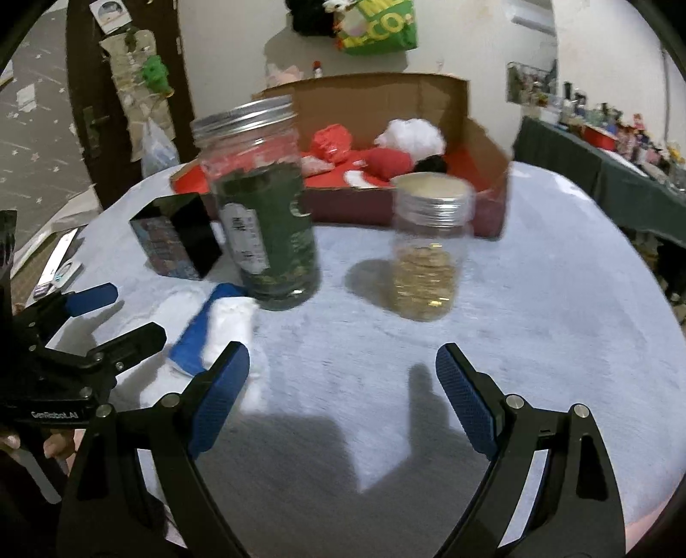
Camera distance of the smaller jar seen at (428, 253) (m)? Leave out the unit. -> 0.125
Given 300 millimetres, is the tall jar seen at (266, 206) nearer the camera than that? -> yes
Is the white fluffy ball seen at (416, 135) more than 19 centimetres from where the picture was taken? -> yes
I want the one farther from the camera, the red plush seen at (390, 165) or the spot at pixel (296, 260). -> red plush seen at (390, 165)
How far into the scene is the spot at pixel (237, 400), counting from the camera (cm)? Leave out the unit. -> 12.3
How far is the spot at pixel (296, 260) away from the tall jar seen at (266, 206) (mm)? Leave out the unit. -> 40
